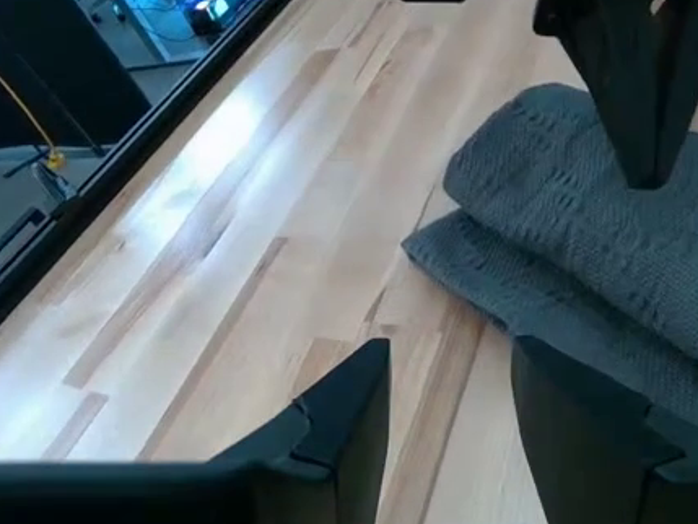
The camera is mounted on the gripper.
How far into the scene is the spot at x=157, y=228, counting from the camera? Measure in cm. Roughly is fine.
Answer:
40 cm.
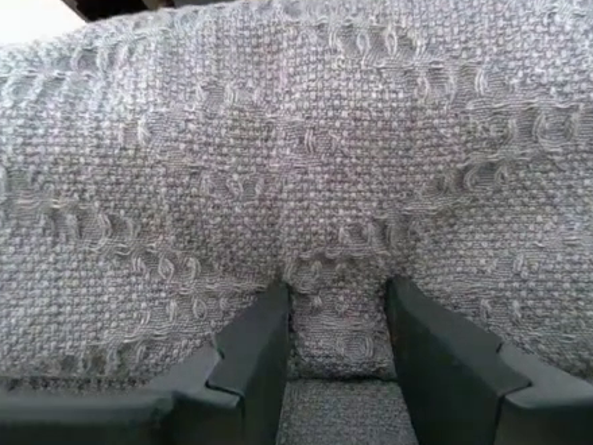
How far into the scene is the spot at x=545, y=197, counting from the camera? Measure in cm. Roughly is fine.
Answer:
11 cm.
